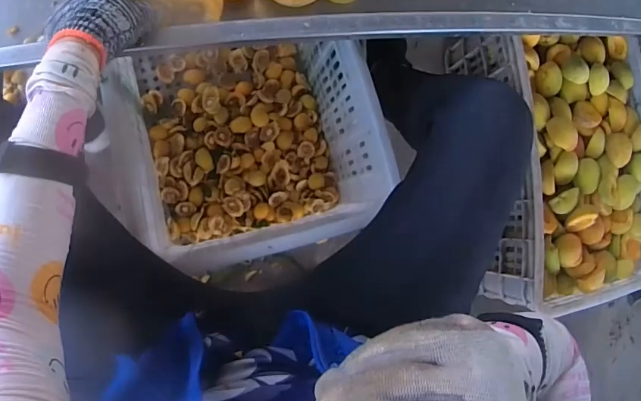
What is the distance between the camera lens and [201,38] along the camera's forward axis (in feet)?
1.288

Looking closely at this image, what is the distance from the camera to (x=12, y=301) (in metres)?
0.237

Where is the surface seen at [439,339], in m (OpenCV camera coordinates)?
(0.041, 0.045, 0.145)

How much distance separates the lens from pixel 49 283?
26.6cm

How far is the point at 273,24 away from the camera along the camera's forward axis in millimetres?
408

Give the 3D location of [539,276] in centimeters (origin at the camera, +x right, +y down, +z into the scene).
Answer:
(35.1, 12.7, 66.8)

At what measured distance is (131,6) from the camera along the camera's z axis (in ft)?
1.104

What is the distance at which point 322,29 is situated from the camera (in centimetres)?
41.9

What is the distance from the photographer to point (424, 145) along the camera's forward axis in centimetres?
53.1

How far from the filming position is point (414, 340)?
0.479 ft

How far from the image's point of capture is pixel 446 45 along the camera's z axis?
0.959 metres
